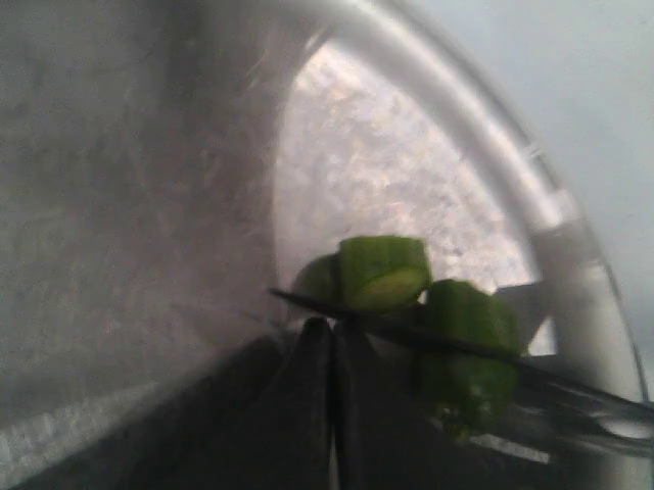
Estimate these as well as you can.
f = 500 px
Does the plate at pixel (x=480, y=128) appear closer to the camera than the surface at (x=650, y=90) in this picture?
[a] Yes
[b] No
a
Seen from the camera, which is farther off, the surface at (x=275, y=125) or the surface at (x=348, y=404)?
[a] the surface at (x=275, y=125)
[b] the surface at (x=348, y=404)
a
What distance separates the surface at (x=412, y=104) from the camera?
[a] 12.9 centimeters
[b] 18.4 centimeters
b
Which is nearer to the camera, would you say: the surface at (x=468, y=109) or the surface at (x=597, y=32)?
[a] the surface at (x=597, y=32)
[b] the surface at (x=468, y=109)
b
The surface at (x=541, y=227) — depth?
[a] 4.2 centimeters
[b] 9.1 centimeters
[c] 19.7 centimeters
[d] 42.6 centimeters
c
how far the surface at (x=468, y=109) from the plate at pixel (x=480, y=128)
0.9 centimeters
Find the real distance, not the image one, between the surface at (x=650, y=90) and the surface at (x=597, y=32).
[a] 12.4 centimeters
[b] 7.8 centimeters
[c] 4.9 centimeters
c
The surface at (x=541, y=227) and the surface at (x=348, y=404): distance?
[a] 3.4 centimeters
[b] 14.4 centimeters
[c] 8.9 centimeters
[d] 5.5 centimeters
b
